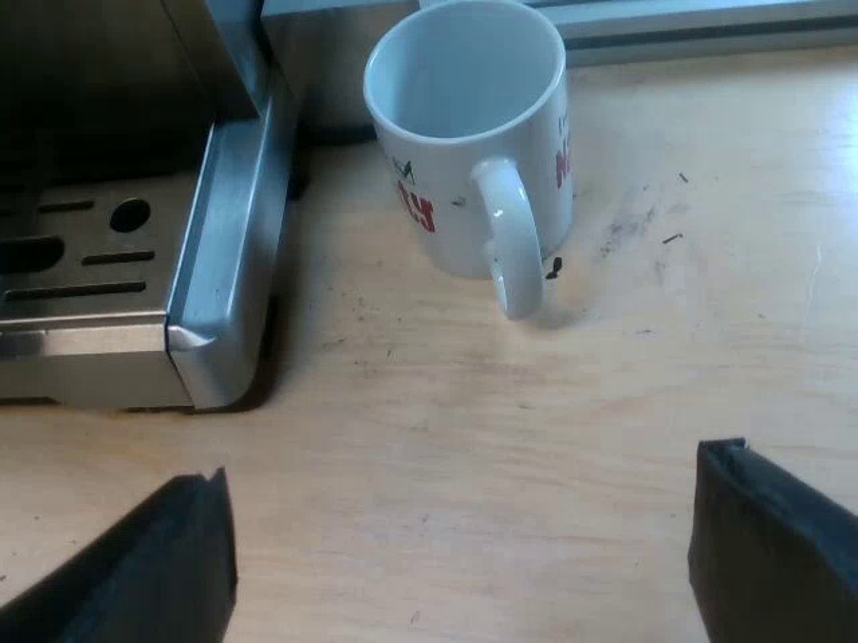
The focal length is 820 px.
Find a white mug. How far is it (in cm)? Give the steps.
Pixel: (463, 81)
Endpoints: (388, 164), (569, 155)
Size in pixels = sqrt((569 - 388)^2 + (164 - 155)^2) = 181 px
Physical size: about 7.7 cm
Depth = focal length * physical size / size in pixels = 820 * 7.7 / 181 = 34.9 cm
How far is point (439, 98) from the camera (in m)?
0.38
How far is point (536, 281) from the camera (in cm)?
31.9
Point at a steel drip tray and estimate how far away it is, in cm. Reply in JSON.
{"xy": [136, 280], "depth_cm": 35.2}
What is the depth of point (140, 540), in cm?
8.5
